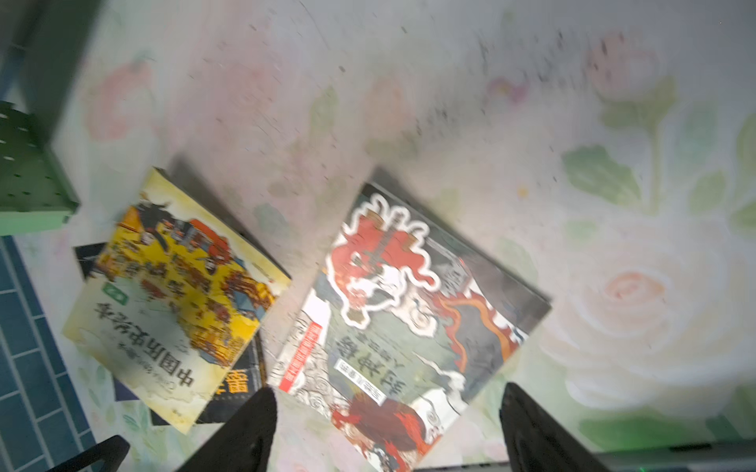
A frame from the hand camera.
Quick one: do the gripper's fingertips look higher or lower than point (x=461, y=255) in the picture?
Lower.
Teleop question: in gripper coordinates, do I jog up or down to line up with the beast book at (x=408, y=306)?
Down.
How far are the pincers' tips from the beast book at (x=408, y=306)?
0.146 metres.
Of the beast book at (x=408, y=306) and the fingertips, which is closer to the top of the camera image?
The beast book at (x=408, y=306).
